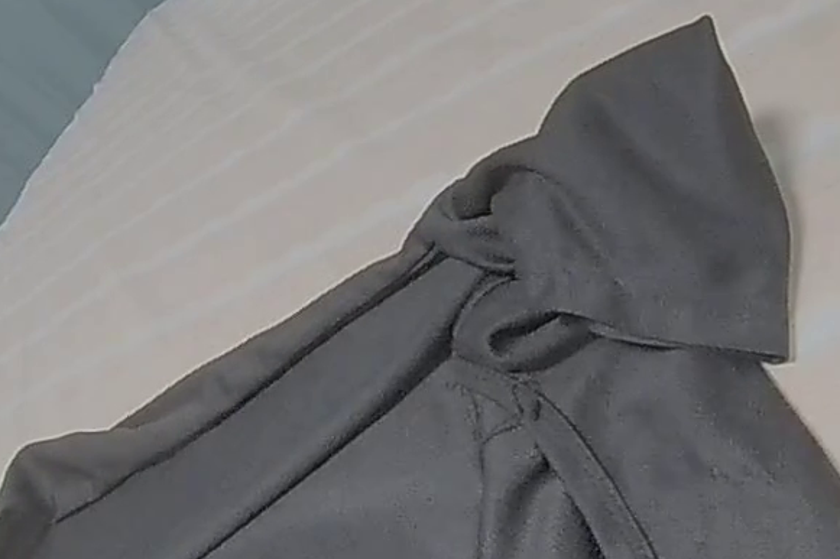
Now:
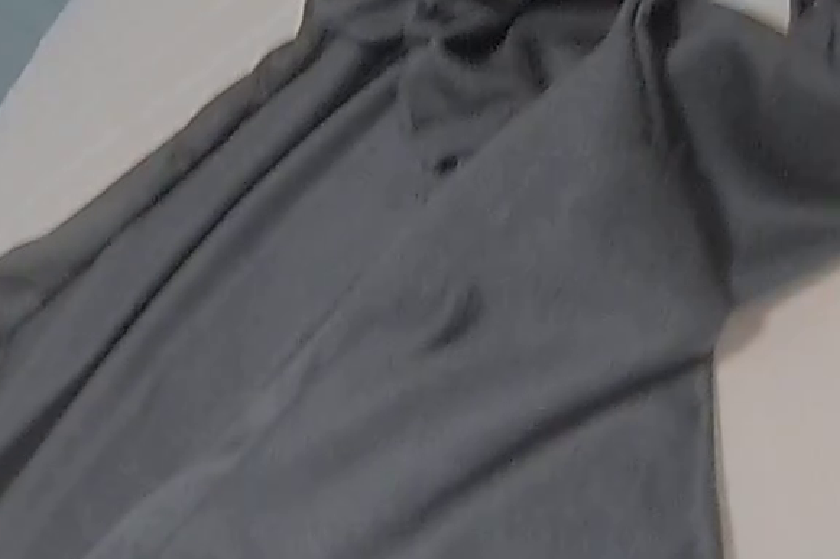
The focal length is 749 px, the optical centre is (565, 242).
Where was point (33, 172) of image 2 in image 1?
[41, 350]
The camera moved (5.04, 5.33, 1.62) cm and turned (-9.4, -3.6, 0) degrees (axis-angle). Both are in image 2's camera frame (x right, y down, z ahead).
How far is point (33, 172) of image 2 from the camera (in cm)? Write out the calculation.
In image 1: (41, 350)
Lens distortion: too large to triangulate
Estimated depth ≈ 51.8 cm
